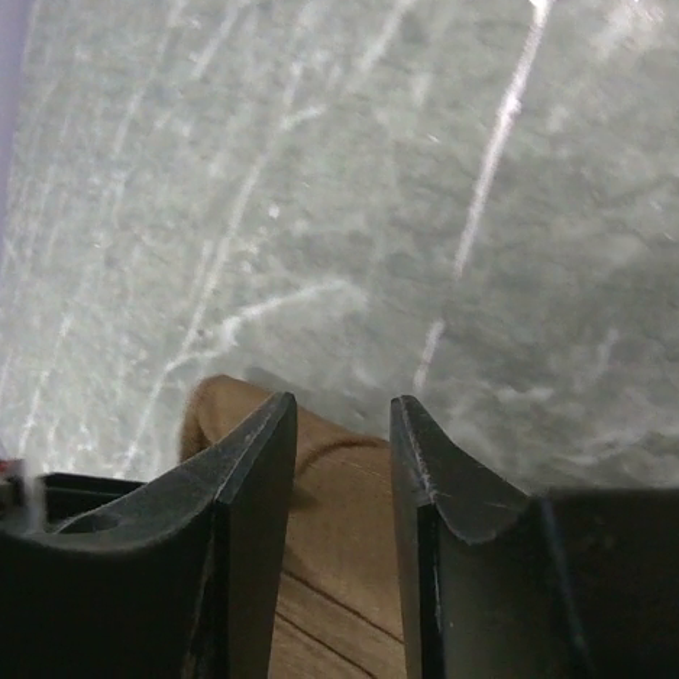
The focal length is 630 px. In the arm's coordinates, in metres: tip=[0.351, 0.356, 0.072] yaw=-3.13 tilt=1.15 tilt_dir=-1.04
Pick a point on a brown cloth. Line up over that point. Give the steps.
Brown cloth: at (336, 642)
Where the gripper would land: (489, 397)
Offset right in the picture: about -0.068 m
Offset up in the picture: about -0.094 m
Picture right, in the arm's axes = (cos(yaw), sin(yaw)) = (cos(-3.13), sin(-3.13)) = (-1.000, -0.012)
Picture up, in the arm's axes = (-sin(yaw), cos(yaw)) = (0.012, -1.000)
Move = offset right * picture right + offset up * picture up = -0.068 * (-1.000, -0.012) + (-0.094) * (0.012, -1.000) = (0.067, 0.095) m
New position = tip + move = (0.351, 0.356) + (0.067, 0.095) = (0.418, 0.451) m
Distance to move = sqrt(0.067^2 + 0.095^2) = 0.116 m
Lined up to begin with (within 0.02 m)? 0.116 >= 0.02, so no
